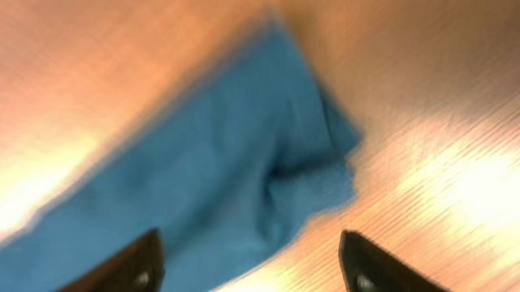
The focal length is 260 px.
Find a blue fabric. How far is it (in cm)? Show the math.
Position in the image: (233, 169)
Edge pixels: (130, 146), (238, 275)
Size in pixels = √((238 - 130)² + (275 - 146)²) = 168 px
True size ≈ 14.8 cm
Distance = focal length · true size / size in pixels = 260 · 14.8 / 168 = 22.9 cm
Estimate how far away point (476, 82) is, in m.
0.204
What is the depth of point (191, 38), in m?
0.205
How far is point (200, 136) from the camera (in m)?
0.217
